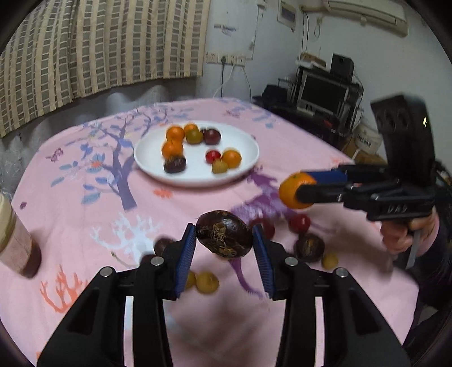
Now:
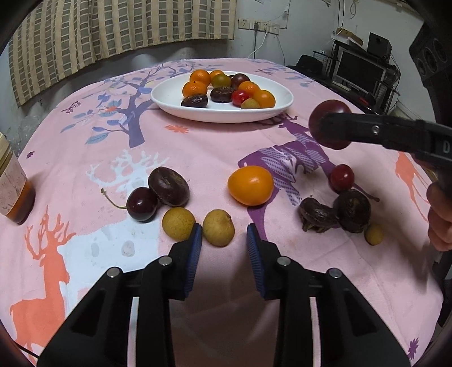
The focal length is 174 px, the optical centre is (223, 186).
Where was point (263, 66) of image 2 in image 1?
[230, 106]
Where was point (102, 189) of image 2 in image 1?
[112, 252]
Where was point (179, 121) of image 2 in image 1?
[163, 185]
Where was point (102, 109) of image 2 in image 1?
[88, 164]
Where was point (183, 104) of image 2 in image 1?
[165, 168]
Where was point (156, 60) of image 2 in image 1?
[129, 99]
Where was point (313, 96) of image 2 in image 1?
[277, 136]
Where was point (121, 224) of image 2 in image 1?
hidden
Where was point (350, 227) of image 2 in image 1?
[307, 262]
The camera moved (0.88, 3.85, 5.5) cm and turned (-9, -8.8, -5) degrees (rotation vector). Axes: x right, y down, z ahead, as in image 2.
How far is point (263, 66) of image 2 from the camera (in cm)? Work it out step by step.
In image 1: (230, 106)
Lens distortion: too large to triangulate
Depth: about 53.9 cm
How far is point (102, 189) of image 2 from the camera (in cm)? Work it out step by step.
In image 1: (112, 252)
Lens distortion: too large to triangulate
Depth: about 15.3 cm
